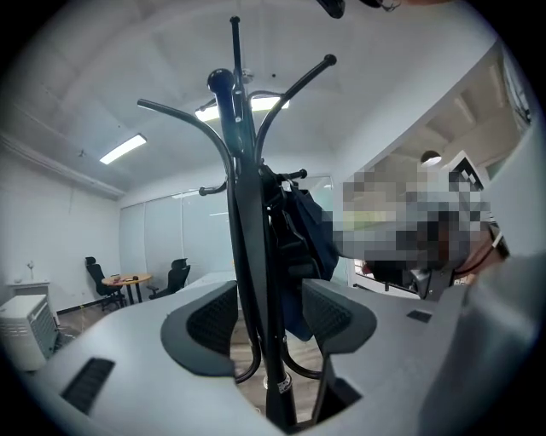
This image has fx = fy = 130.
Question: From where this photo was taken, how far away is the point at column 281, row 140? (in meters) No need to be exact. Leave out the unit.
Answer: 2.7

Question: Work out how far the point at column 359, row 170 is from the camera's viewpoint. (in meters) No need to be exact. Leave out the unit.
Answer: 2.0

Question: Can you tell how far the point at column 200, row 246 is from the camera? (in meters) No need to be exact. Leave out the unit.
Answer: 2.3

